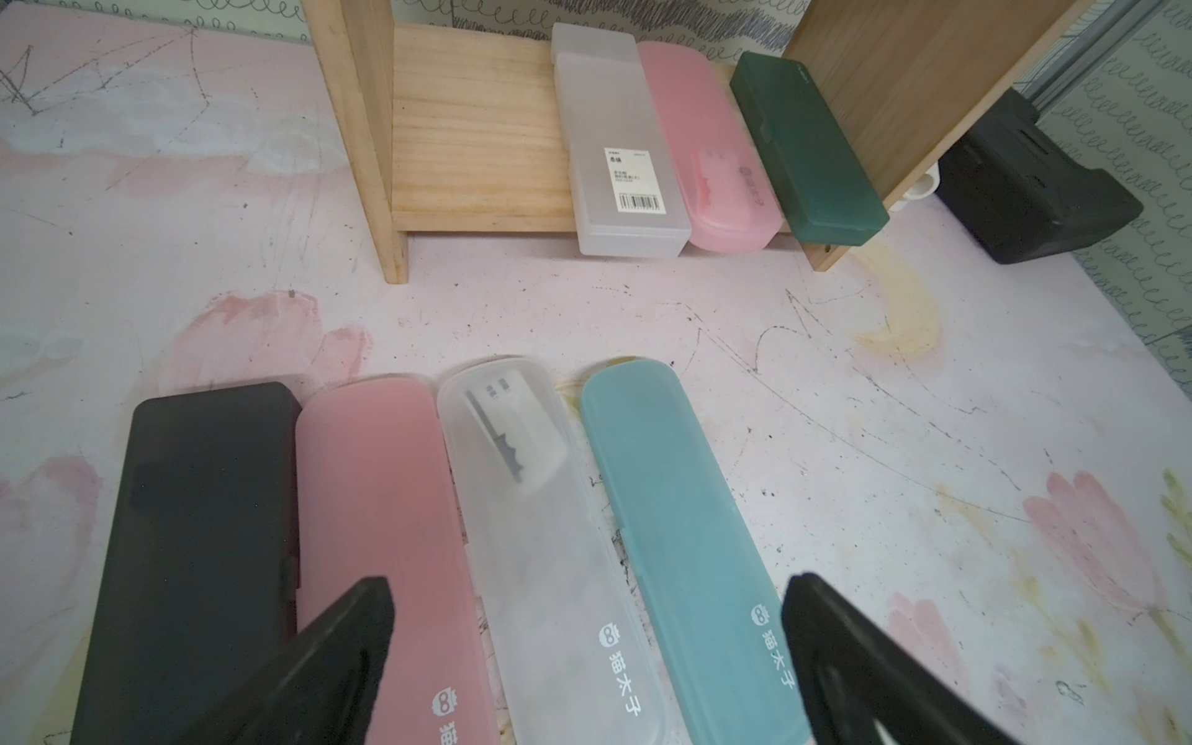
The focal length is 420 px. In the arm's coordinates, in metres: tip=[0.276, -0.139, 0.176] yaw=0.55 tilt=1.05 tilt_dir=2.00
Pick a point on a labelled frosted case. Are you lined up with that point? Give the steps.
Labelled frosted case: at (565, 624)
Going straight down, the gripper lands at: (534, 626)
Gap right in the picture ≈ 0.017 m
Gap up in the picture ≈ 0.001 m
Picture right, in the arm's axes = (cos(yaw), sin(yaw)) = (cos(0.55), sin(0.55)) = (0.853, 0.523)
Picture up, in the arm's axes = (-sin(yaw), cos(yaw)) = (-0.523, 0.853)
Move = gap right × picture right + gap up × picture up = 0.017 × (0.853, 0.523) + 0.001 × (-0.523, 0.853) = (0.014, 0.010) m
Goal = tip + move = (0.276, -0.139) + (0.014, 0.010) = (0.290, -0.129) m
Length of the move = √(0.014² + 0.010²) = 0.017 m
Lined up (within 0.02 m)? 0.017 < 0.02, so yes
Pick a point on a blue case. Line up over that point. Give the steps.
Blue case: at (709, 596)
Going straight down, the gripper lands at: (534, 626)
Gap right in the picture ≈ 0.103 m
Gap up in the picture ≈ 0.014 m
Picture right, in the arm's axes = (cos(yaw), sin(yaw)) = (cos(0.55), sin(0.55)) = (0.853, 0.523)
Picture up, in the arm's axes = (-sin(yaw), cos(yaw)) = (-0.523, 0.853)
Move = gap right × picture right + gap up × picture up = 0.103 × (0.853, 0.523) + 0.014 × (-0.523, 0.853) = (0.081, 0.066) m
Goal = tip + move = (0.276, -0.139) + (0.081, 0.066) = (0.357, -0.073) m
Length of the move = √(0.081² + 0.066²) = 0.104 m
Already lined up (within 0.02 m)? 0.104 ≥ 0.02, so no
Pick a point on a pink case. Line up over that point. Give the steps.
Pink case: at (379, 513)
Going straight down, the gripper lands at: (534, 626)
Gap right in the picture ≈ -0.086 m
Gap up in the picture ≈ 0.048 m
Picture right, in the arm's axes = (cos(yaw), sin(yaw)) = (cos(0.55), sin(0.55)) = (0.853, 0.523)
Picture up, in the arm's axes = (-sin(yaw), cos(yaw)) = (-0.523, 0.853)
Move = gap right × picture right + gap up × picture up = -0.086 × (0.853, 0.523) + 0.048 × (-0.523, 0.853) = (-0.098, -0.004) m
Goal = tip + move = (0.276, -0.139) + (-0.098, -0.004) = (0.178, -0.143) m
Length of the move = √((-0.098)² + (-0.004)²) = 0.098 m
Already lined up (within 0.02 m)? 0.098 ≥ 0.02, so no
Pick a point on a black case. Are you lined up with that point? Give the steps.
Black case: at (196, 619)
Going straight down, the gripper lands at: (534, 626)
Gap right in the picture ≈ -0.149 m
Gap up in the picture ≈ 0.002 m
Picture right, in the arm's axes = (cos(yaw), sin(yaw)) = (cos(0.55), sin(0.55)) = (0.853, 0.523)
Picture up, in the arm's axes = (-sin(yaw), cos(yaw)) = (-0.523, 0.853)
Move = gap right × picture right + gap up × picture up = -0.149 × (0.853, 0.523) + 0.002 × (-0.523, 0.853) = (-0.128, -0.076) m
Goal = tip + move = (0.276, -0.139) + (-0.128, -0.076) = (0.148, -0.215) m
Length of the move = √((-0.128)² + (-0.076)²) = 0.149 m
Lined up (within 0.02 m)? 0.149 ≥ 0.02, so no
